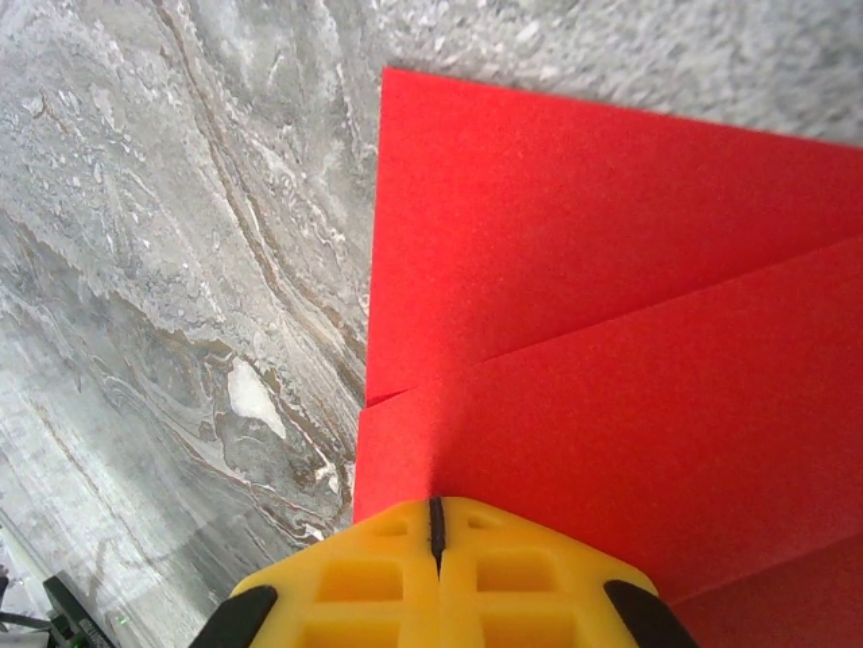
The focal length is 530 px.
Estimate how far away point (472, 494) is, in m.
0.088
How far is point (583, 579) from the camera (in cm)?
6.3
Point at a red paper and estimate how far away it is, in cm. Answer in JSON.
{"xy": [537, 216], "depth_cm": 6.6}
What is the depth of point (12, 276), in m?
0.218
